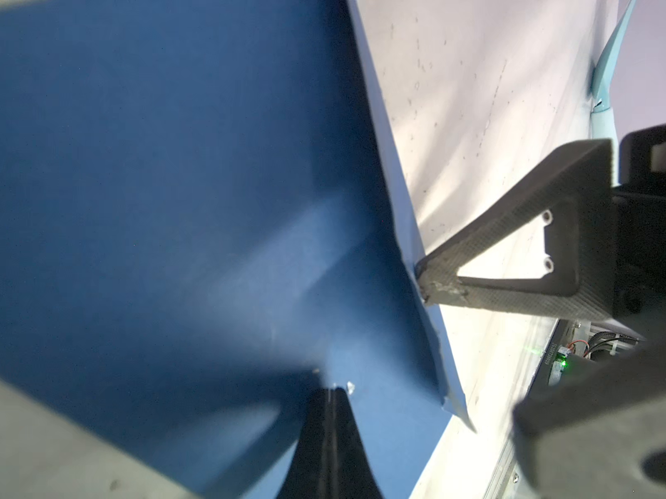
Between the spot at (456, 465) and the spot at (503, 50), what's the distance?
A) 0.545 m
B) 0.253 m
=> B
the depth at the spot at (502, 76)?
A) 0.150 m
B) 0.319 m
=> A
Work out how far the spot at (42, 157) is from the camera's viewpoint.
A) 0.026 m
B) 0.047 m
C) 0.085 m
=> B
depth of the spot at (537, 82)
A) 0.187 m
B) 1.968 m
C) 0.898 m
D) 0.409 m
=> A
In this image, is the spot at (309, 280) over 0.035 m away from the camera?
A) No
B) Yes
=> B
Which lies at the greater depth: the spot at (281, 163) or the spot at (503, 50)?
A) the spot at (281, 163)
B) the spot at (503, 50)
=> B
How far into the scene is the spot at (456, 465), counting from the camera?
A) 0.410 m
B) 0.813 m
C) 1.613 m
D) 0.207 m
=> D
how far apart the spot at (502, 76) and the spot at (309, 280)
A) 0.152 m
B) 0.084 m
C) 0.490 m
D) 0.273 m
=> A
